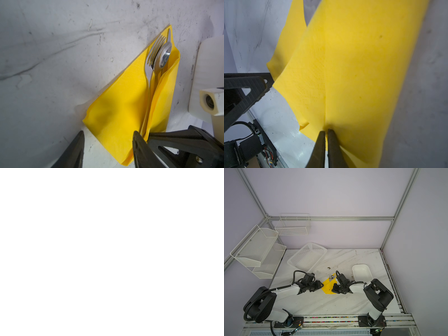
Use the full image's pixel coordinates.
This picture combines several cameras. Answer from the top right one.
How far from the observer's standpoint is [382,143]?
7.3cm

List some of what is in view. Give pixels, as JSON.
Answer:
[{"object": "yellow napkin", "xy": [360, 73]}]

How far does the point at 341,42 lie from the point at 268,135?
35.6 cm

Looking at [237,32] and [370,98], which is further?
[237,32]

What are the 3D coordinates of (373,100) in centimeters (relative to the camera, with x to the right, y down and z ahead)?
(2.5, 1.0, 6.7)

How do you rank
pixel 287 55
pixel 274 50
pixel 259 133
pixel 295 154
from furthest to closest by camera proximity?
pixel 259 133, pixel 295 154, pixel 274 50, pixel 287 55

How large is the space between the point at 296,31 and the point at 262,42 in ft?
0.36

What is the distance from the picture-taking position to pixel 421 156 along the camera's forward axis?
62 mm

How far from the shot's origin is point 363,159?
3.23 inches

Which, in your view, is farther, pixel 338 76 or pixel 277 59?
pixel 277 59

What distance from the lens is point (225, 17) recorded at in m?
0.30

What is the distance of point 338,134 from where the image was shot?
0.09m

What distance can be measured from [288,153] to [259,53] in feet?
0.70

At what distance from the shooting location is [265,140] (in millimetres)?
295

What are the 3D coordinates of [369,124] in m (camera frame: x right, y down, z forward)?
(0.024, 0.027, 0.073)

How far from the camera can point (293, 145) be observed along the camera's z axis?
17.2cm

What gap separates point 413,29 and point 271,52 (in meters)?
0.17

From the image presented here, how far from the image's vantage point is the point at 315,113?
3.98 inches
